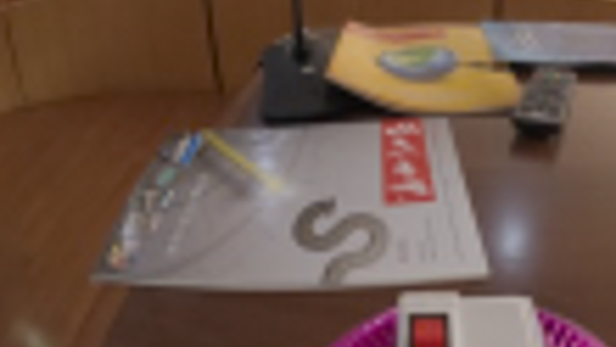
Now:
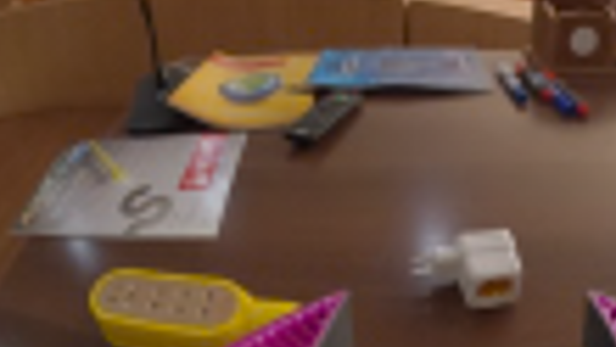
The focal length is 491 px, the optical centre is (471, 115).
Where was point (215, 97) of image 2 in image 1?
[378, 74]
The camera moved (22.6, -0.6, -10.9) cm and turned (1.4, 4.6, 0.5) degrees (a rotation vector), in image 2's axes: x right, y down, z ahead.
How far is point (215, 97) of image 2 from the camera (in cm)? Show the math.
Match in image 1: (378, 74)
Lens distortion: too large to triangulate
Estimated depth ≈ 65.0 cm
